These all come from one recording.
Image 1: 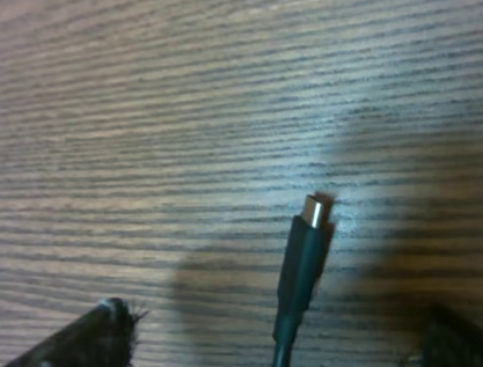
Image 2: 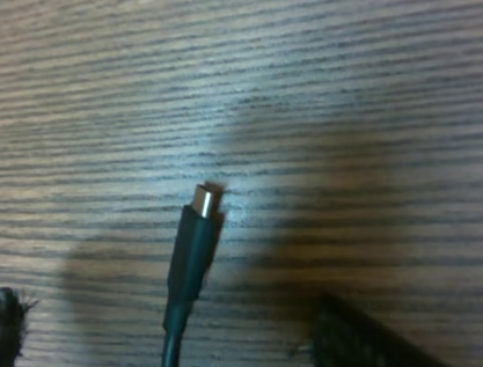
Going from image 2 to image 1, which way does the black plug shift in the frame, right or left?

right

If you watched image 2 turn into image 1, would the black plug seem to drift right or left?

right

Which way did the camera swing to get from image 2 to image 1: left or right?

left

